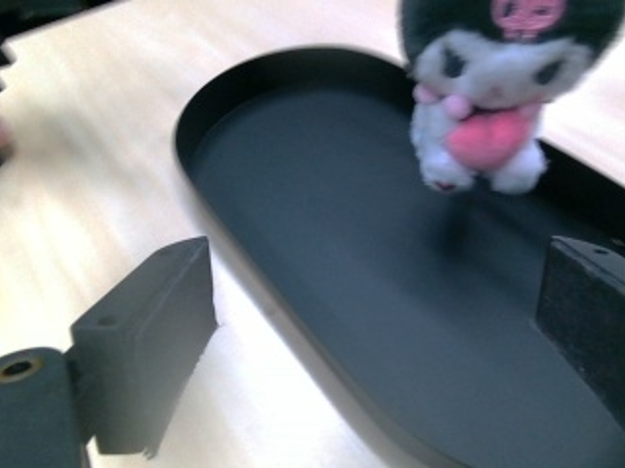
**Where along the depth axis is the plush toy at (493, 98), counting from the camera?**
15.1 centimeters

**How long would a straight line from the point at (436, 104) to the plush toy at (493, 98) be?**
2.4 centimeters

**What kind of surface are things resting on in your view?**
They are on a pale surface with a light wood grain.

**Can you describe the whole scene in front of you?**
A long black tray with rounded ends lies on a pale, wood-grained surface. Over it, near the top of the view, is a small white plush character with a black hood, a pink skull emblem and a pink heart held in front of it. Dark gripper fingers show at the left and right edges.

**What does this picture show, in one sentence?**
It shows a plush toy holding a pink heart above a dark oval tray, with the dark fingers of a gripper on either side.

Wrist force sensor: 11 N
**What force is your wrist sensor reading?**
11 N

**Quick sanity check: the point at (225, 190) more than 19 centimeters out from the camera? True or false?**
true

